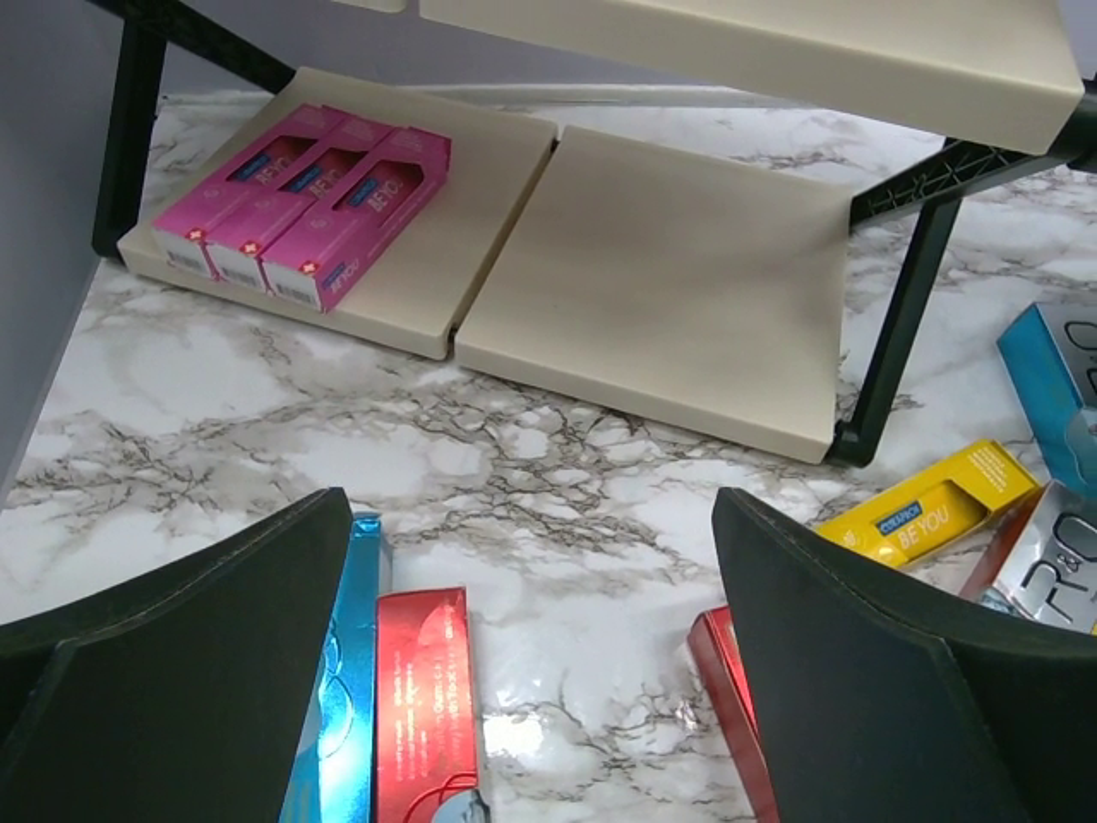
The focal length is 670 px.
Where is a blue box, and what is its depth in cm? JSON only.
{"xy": [1049, 347], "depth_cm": 42.1}
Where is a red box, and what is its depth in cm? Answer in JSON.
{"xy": [429, 744], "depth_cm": 27.0}
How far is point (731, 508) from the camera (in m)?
0.131
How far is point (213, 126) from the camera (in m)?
0.551
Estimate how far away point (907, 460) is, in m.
0.411
